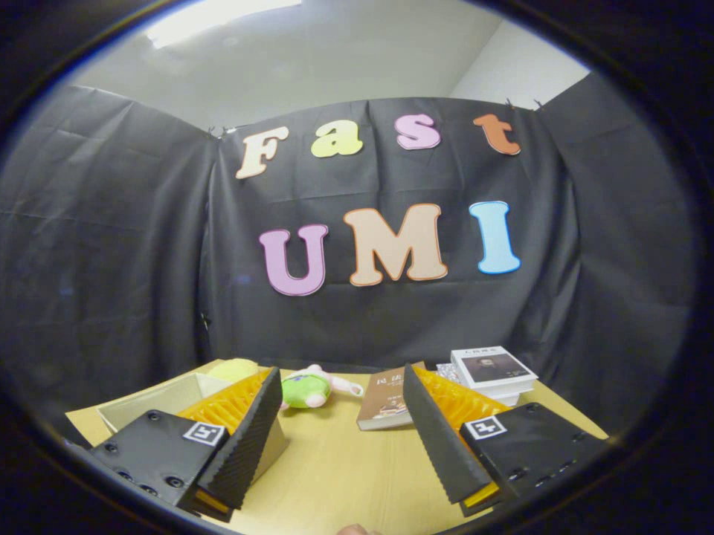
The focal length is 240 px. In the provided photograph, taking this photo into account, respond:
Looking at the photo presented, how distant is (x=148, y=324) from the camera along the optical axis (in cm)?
70.4

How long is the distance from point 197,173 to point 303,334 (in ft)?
3.67

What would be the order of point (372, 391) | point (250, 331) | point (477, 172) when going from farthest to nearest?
point (250, 331) → point (477, 172) → point (372, 391)

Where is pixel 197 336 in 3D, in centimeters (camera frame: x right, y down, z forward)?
(-75.1, 36.8, 93.1)

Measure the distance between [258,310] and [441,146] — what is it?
1.18 m

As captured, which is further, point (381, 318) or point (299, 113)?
point (299, 113)

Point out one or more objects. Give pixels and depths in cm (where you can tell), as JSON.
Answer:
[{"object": "wooden table", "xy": [338, 468]}, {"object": "brown book", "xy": [387, 405], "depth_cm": 45.7}, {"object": "storage box", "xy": [160, 401], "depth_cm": 27.0}]

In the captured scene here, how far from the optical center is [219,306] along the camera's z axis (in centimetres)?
100.5

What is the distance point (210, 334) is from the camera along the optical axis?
0.99 metres

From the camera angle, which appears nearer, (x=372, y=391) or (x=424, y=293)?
(x=372, y=391)

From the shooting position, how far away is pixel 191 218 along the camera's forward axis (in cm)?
98.7

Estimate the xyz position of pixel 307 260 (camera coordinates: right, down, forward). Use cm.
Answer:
(-20.4, -3.5, 99.5)

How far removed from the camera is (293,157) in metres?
1.04

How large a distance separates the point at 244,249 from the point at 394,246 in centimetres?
67.2

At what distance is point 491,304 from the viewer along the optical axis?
824 millimetres

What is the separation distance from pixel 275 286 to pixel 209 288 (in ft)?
1.16

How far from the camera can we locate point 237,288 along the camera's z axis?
3.378 ft

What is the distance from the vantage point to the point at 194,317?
931 mm
